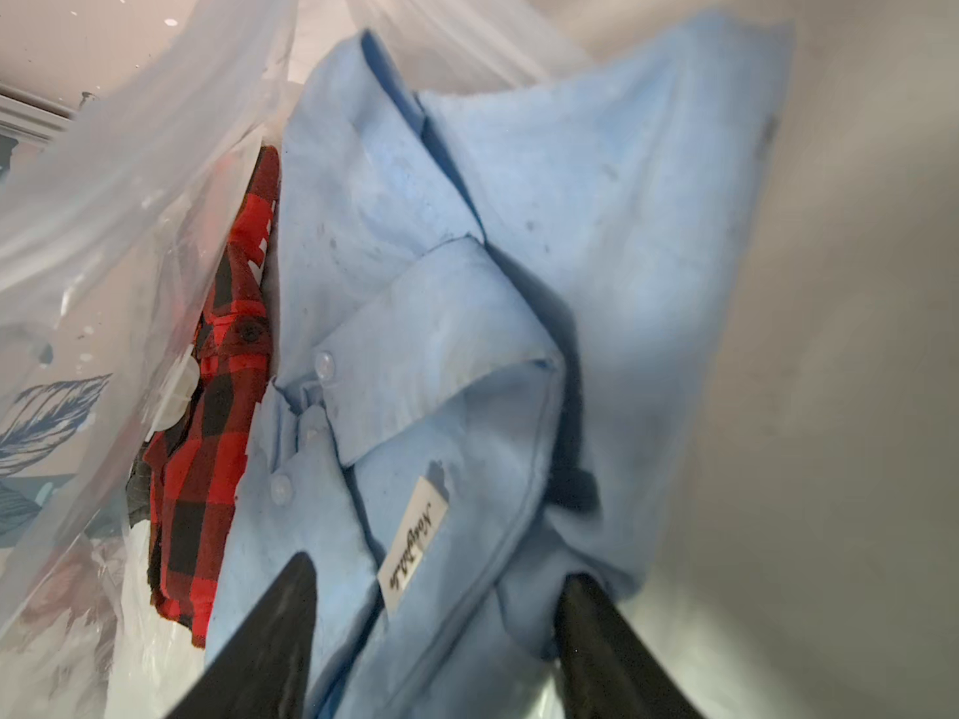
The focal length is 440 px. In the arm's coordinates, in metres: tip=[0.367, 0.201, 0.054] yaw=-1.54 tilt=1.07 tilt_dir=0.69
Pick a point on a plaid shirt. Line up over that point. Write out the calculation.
Plaid shirt: pixel (206, 424)
Going straight down, the gripper lands at: (540, 552)
Offset right in the image: about -0.240 m
Offset up in the image: about 0.046 m
Image right, in the arm's axes = (cos(yaw), sin(yaw)) = (cos(-1.54), sin(-1.54)) = (0.031, -1.000)
Image up, in the arm's axes = (-sin(yaw), cos(yaw)) = (1.000, 0.031)
Move = offset right * image right + offset up * image up = -0.240 * (0.031, -1.000) + 0.046 * (1.000, 0.031) = (0.039, 0.241) m
Goal = tip + move = (0.367, 0.201) + (0.039, 0.241) = (0.406, 0.442) m
Length of the move = sqrt(0.039^2 + 0.241^2) = 0.244 m
Lined up before moving (within 0.02 m)? 0.244 >= 0.02, so no
